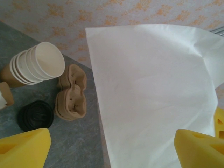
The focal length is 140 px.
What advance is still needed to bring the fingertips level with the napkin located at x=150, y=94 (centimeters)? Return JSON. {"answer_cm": 6.4}
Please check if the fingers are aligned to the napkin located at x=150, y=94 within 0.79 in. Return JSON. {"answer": false}
